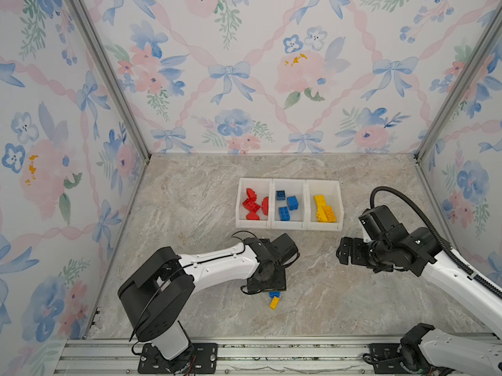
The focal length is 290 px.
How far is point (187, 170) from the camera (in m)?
1.182
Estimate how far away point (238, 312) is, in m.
0.834
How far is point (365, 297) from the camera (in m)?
0.862
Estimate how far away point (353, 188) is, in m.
1.129
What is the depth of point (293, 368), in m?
0.742
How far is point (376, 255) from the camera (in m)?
0.654
